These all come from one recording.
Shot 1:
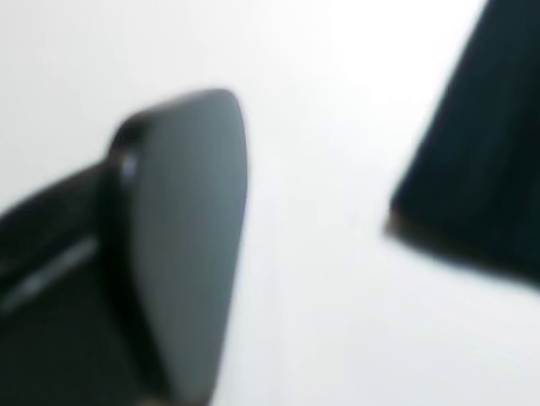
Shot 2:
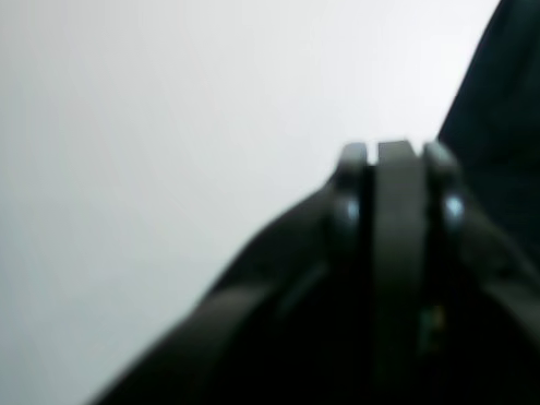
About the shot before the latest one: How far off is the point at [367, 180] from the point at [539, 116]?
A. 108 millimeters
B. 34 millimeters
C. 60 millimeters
B

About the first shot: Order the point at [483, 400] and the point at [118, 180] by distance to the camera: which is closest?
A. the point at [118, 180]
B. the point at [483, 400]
A

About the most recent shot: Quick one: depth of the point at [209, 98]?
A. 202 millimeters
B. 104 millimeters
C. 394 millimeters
A

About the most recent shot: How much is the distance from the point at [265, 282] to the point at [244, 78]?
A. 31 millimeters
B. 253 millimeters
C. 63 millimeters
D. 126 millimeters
D

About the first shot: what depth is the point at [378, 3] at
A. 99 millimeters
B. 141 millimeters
B

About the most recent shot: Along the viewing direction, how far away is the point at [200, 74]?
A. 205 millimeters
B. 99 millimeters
A

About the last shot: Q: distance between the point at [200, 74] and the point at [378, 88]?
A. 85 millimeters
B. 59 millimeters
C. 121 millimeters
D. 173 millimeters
B

